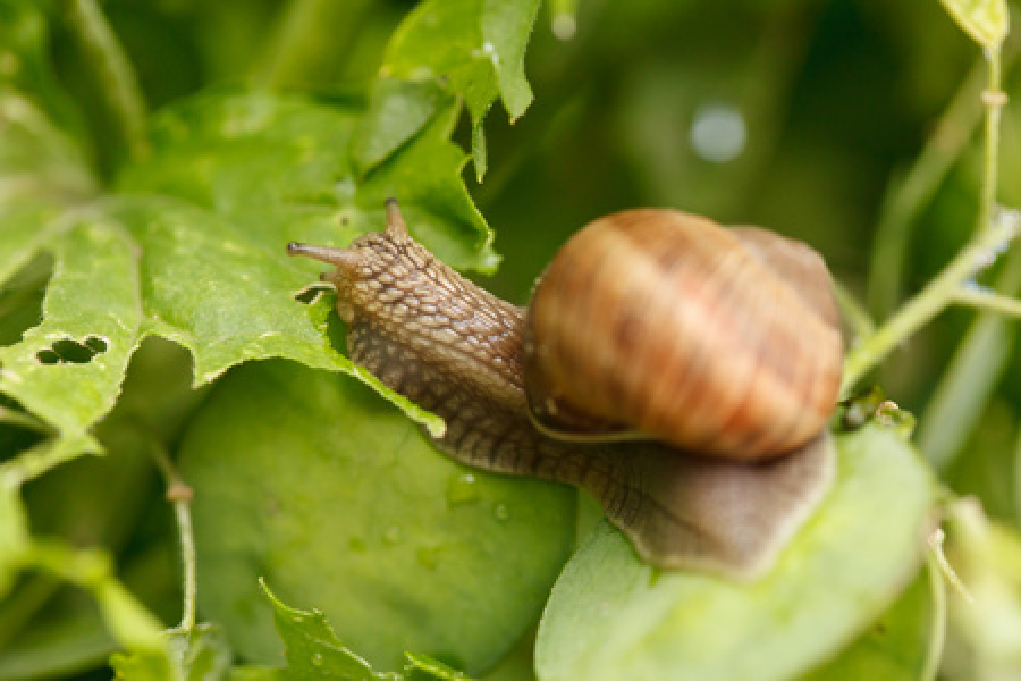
Q1. Could you tell me the width of the brown striped shell located at (686, 337)? No need to be exact.
A1. 37 mm

Q2. When you look at this picture and think about how far things are from the camera, which would you say is nearer, the broad green leaf located at (364, 525) or the brown striped shell located at (686, 337)?
A2. The brown striped shell

